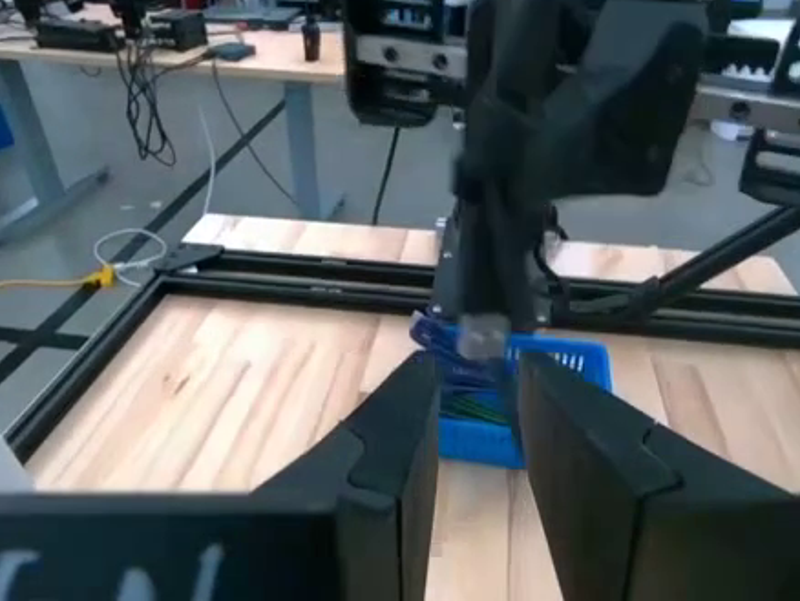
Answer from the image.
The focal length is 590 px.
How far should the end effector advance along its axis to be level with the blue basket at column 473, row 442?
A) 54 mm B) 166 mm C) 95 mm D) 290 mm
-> D
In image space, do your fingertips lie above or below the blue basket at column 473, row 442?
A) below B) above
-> B
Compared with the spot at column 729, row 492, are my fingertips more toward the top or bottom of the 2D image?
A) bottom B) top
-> B
